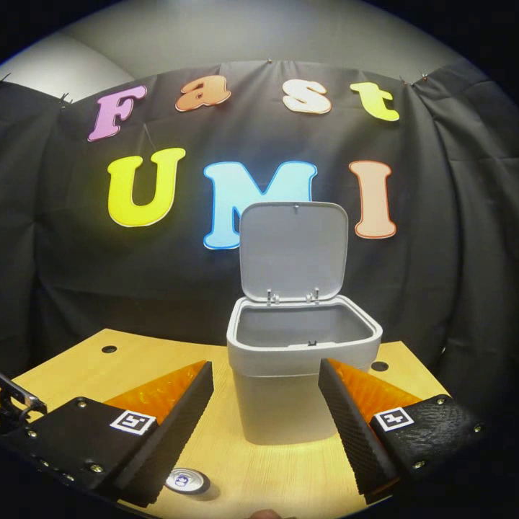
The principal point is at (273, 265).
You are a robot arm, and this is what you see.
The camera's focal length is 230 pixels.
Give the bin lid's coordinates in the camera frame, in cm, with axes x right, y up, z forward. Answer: (4.2, 6.6, 39.7)
